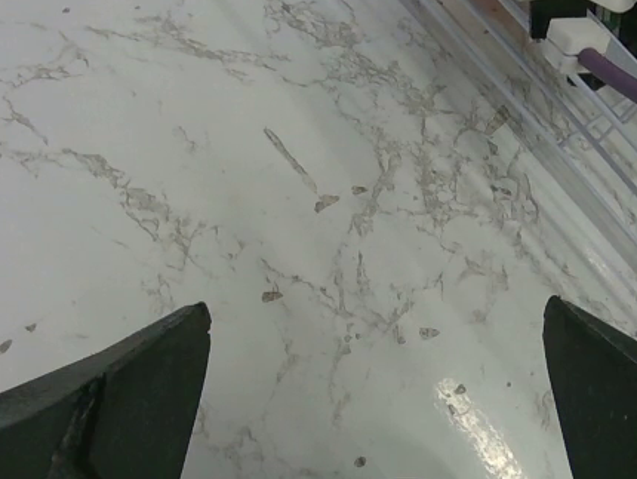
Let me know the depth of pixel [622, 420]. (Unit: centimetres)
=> 9.5
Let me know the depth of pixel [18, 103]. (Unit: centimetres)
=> 33.4
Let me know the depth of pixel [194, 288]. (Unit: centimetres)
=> 30.4
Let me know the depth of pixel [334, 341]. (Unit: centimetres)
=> 30.0
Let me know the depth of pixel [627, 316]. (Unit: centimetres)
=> 32.0
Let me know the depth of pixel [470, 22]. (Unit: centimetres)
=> 38.9
